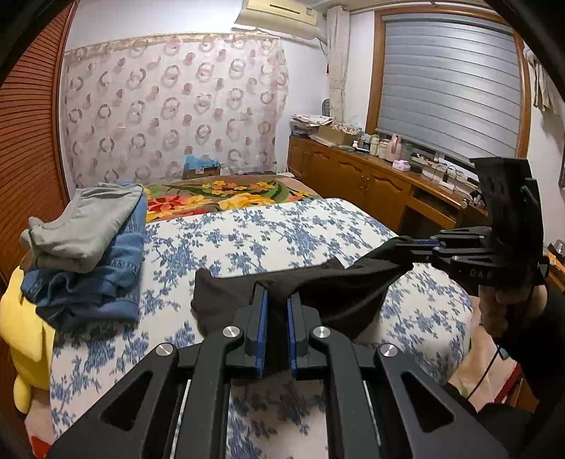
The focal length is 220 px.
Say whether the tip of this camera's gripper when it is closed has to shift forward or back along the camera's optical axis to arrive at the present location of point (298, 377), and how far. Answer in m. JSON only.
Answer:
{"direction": "back", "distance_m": 0.065}

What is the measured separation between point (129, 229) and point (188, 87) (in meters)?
1.950

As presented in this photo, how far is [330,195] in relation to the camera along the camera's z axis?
1.924 meters

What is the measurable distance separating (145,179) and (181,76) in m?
1.041

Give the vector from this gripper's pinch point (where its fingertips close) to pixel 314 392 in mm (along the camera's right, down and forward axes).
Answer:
(38, 123, 48)

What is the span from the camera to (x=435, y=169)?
51.45 inches

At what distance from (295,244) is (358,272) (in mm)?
245

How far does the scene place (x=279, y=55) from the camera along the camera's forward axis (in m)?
1.682

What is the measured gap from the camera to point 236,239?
387 mm

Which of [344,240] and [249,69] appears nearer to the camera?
[344,240]

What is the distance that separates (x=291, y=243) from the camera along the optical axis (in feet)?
1.310

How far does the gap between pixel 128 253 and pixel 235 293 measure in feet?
0.484

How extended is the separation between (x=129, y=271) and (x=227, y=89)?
209.1 centimetres

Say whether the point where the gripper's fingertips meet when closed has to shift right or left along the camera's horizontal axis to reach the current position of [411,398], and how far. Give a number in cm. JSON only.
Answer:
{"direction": "right", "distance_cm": 4.5}

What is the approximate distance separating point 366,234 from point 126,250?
45.1 centimetres

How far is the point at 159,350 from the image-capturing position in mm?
63

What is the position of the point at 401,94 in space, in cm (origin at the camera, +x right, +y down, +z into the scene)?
(112.6, -129.1, 141.9)

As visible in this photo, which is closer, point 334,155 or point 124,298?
point 124,298

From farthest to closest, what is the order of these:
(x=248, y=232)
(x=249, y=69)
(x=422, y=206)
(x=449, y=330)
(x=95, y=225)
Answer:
1. (x=249, y=69)
2. (x=422, y=206)
3. (x=248, y=232)
4. (x=449, y=330)
5. (x=95, y=225)

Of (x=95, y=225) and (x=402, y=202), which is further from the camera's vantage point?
(x=402, y=202)

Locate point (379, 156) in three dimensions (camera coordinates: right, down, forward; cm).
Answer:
(89.5, -70.8, 167.8)

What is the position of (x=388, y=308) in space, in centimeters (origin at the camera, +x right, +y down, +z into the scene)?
(16.3, 10.4, 27.9)

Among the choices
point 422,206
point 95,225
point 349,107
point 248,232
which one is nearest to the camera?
point 95,225

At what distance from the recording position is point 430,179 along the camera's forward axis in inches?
51.68

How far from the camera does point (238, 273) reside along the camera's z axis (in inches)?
12.54

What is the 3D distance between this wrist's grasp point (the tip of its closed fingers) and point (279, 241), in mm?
271

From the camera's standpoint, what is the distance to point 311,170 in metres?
2.079
